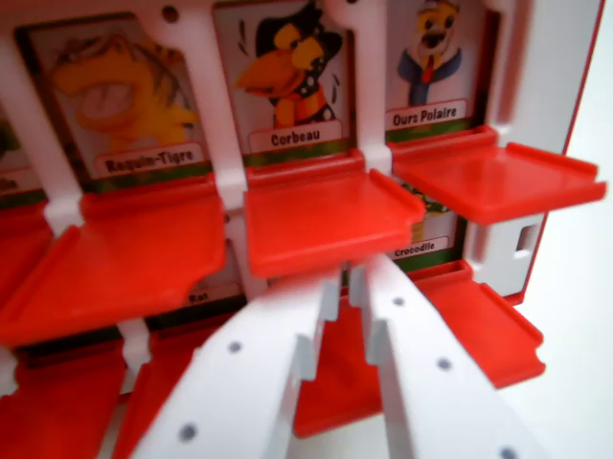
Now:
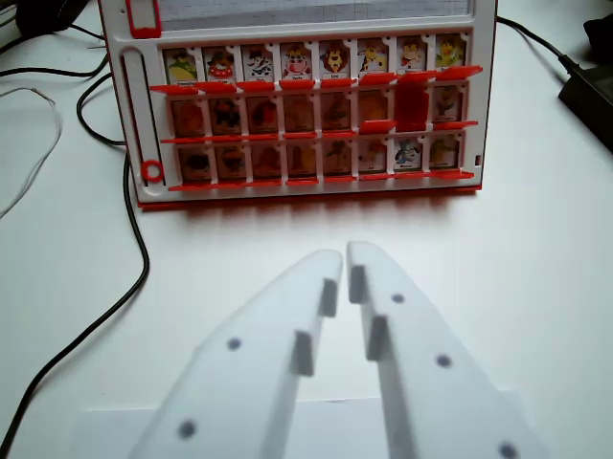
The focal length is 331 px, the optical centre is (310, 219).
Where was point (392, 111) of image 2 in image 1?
[217, 111]
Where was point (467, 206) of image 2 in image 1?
hidden
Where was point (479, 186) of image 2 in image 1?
[519, 297]
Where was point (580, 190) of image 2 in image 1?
out of view
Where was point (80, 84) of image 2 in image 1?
out of view
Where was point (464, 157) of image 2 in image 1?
[488, 236]
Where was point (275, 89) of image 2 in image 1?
out of view
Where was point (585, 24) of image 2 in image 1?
out of view
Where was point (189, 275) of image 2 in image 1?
out of view
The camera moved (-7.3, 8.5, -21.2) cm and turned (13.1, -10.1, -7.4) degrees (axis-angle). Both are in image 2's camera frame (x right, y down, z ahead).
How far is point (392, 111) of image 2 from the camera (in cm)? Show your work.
Match in image 1: (217, 111)
Lens distortion: small
Without the rotation = (217, 111) rotated by (-13.1, 10.1, 7.4) degrees = (289, 186)
Disparity in x = 289 - 392 = -103 px
Pixels from centre = 289 - 310 = -21 px
Depth = (focal length * move right - pixels from centre * move ahead) / disparity = (331 * (-7.3) - (-21) * (-21.2)) / (-103) = (-2416.3 - 445.2) / (-103) = -2861.5 / (-103) = 27.8 cm
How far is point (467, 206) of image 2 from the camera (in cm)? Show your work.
Match in image 1: hidden, so can't triangulate
Depth: about 29.6 cm
